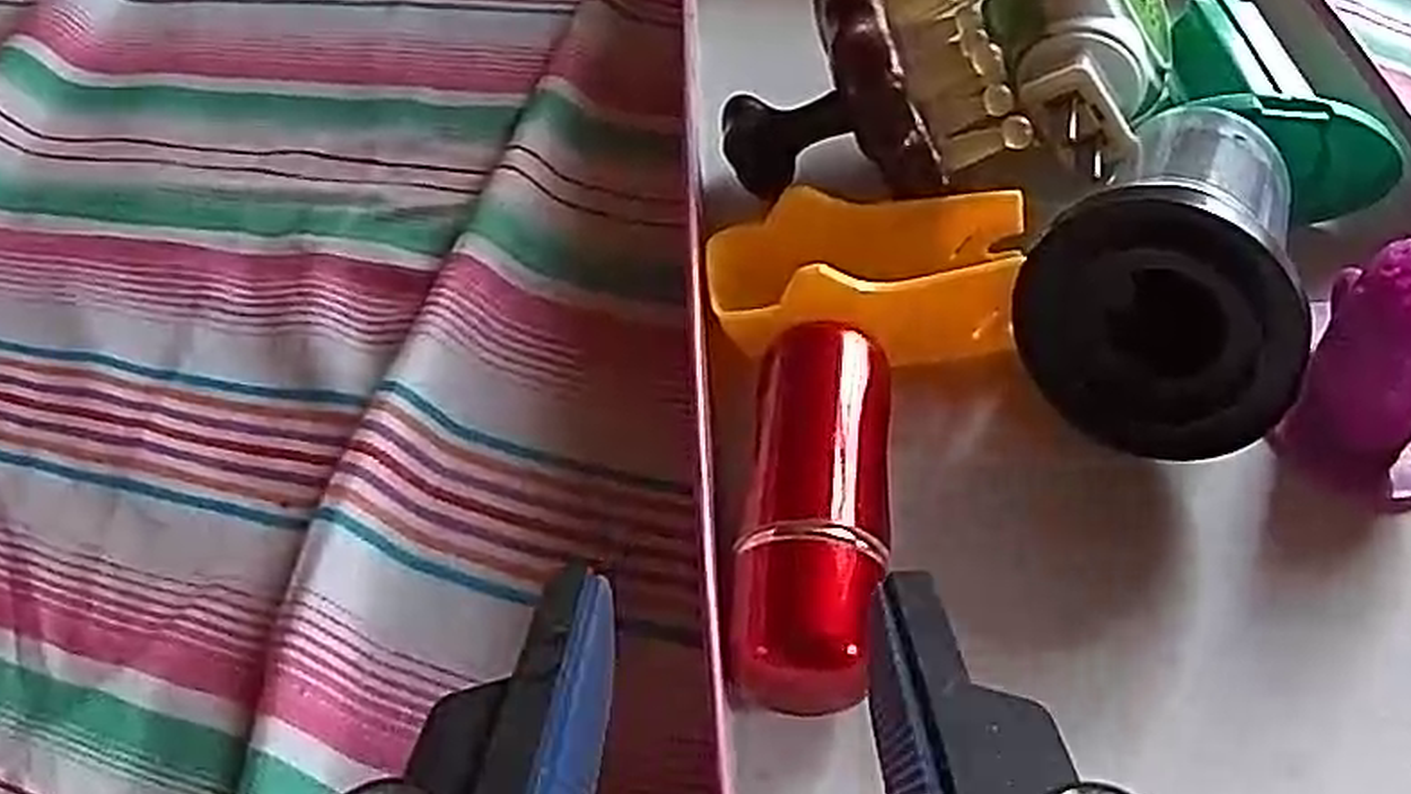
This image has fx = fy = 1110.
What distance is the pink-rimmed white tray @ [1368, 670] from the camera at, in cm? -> 17.9 cm.
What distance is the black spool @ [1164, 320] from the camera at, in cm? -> 20.3 cm.
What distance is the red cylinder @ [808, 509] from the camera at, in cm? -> 17.8 cm.
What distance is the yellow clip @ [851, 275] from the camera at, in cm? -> 21.5 cm.
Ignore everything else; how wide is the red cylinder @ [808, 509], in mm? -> 24 mm.
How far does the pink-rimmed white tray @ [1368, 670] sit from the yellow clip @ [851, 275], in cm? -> 13.0 cm.
